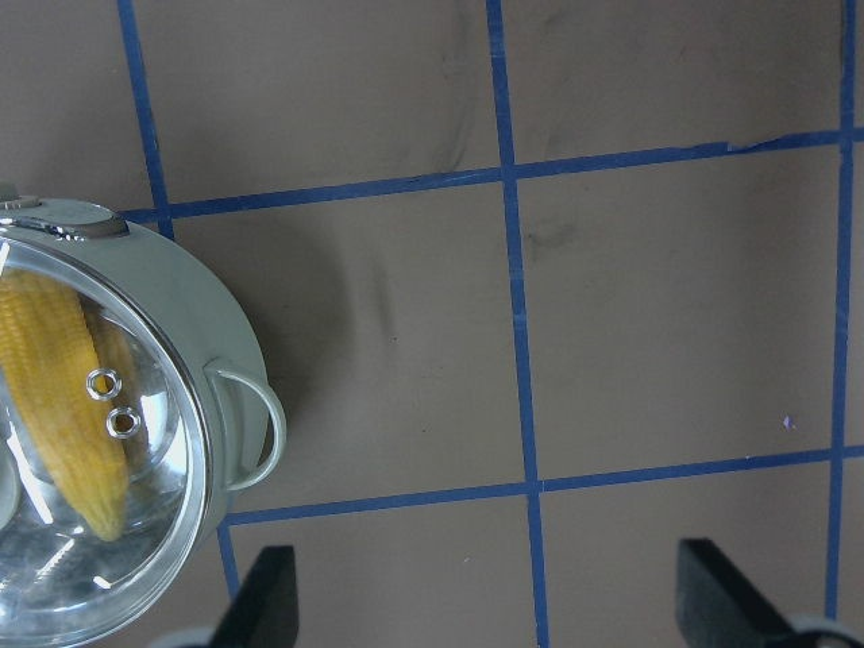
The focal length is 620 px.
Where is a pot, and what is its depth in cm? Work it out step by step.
Position in the image: (139, 401)
Opposite edges: (143, 227), (143, 612)
Size in the image = 612 - 227 = 385 px
Real size: about 22.3 cm
Depth = focal length * real size / size in the image = 620 * 22.3 / 385 = 35.9 cm
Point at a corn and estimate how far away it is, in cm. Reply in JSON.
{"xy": [49, 358], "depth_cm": 36.8}
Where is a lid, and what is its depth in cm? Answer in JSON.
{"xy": [103, 452], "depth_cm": 38.9}
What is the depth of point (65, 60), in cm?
41.7
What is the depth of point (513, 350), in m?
0.465
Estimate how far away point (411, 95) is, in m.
0.426
